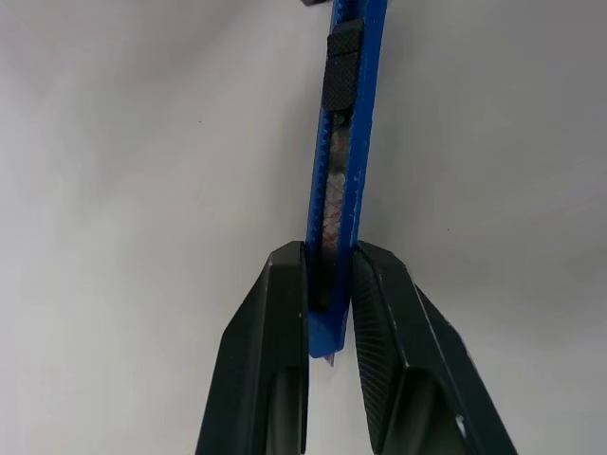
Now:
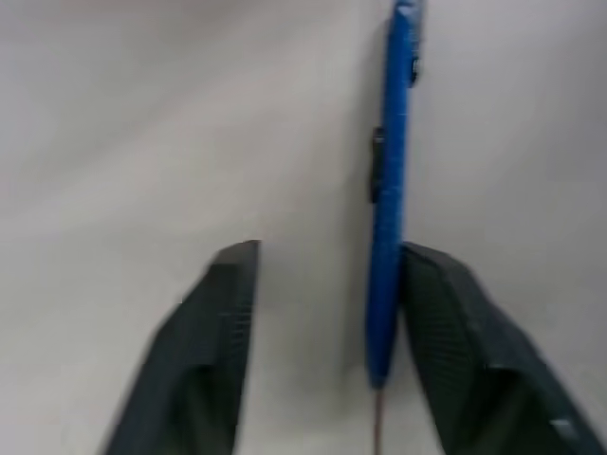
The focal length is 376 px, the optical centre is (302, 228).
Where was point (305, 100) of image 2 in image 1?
[270, 92]
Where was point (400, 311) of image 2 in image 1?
on the gripper
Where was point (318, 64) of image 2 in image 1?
[274, 52]
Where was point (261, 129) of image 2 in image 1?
[240, 131]
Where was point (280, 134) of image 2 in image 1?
[255, 131]
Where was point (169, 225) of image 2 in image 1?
[191, 233]
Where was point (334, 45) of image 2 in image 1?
[284, 27]
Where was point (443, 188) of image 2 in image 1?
[399, 146]
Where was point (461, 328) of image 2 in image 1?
on the gripper
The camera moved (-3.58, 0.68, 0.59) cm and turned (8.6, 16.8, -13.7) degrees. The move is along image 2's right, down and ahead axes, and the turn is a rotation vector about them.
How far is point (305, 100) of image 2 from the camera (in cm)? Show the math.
Match in image 1: (270, 92)
Lens distortion: small
Without the rotation = (270, 92) rotated by (-8.6, -16.8, 13.7) degrees = (186, 130)
Parallax in x = 186 - 305 = -119 px
Pixels from centre = 186 - 302 = -116 px
Depth = (focal length * move right - pixels from centre * move ahead) / parallax = (376 * (-3.58) - (-116) * 0.59) / (-119) = (-1346.08 - (-68.44)) / (-119) = -1277.64 / (-119) = 10.7 cm
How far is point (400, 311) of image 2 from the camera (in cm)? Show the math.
Match in image 1: it moves with the camera, so can't triangulate
Depth ≈ 9.5 cm
